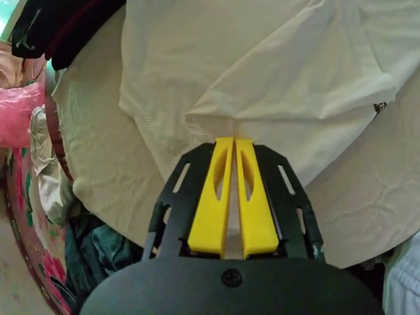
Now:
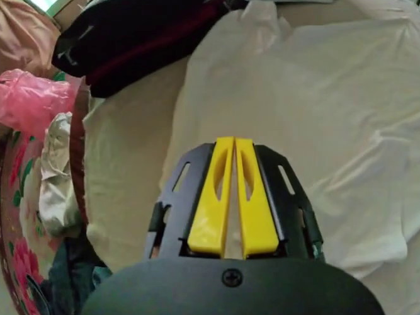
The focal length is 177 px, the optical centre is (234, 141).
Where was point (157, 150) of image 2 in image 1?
[115, 80]
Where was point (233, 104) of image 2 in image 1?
[174, 13]
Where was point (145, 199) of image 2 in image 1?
[111, 127]
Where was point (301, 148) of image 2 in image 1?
[246, 24]
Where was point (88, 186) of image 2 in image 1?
[67, 147]
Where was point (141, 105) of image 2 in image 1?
[97, 54]
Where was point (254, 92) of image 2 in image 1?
out of view
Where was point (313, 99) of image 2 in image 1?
out of view
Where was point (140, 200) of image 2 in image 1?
[108, 131]
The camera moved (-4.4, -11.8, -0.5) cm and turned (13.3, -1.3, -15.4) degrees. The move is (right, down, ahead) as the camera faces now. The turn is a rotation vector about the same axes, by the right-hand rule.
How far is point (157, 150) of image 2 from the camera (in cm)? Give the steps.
Match in image 1: (115, 80)
Lens distortion: too large to triangulate
Depth by eye ≈ 31.1 cm
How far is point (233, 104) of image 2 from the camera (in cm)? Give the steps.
Match in image 1: (174, 13)
Lens distortion: too large to triangulate
Depth by eye ≈ 31.6 cm
